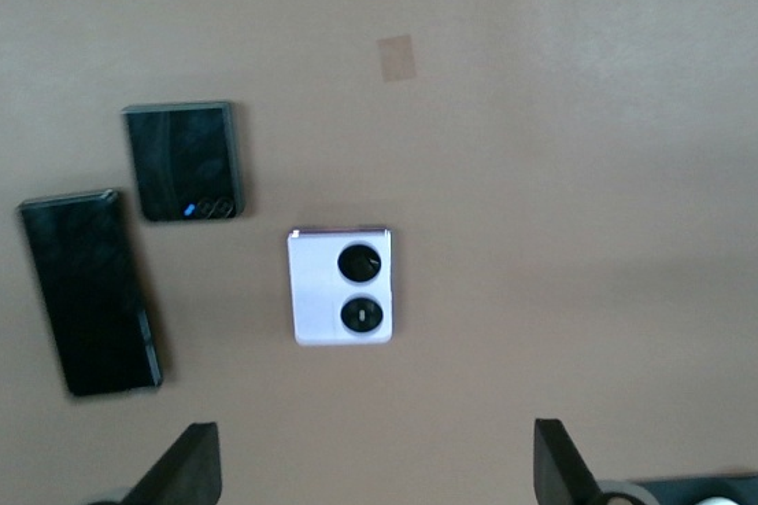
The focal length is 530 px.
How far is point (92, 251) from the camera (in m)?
0.387
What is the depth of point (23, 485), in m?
0.432
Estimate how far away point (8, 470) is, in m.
0.429
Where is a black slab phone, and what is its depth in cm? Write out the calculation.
Location: (184, 148)
Opposite edges: (176, 103), (191, 220)
Size in pixels = √((191 - 176)² + (220 - 103)²) = 118 px
Actual size ≈ 8.2 cm
Distance from the camera = focal length · actual size / size in pixels = 530 · 8.2 / 118 = 36.8 cm
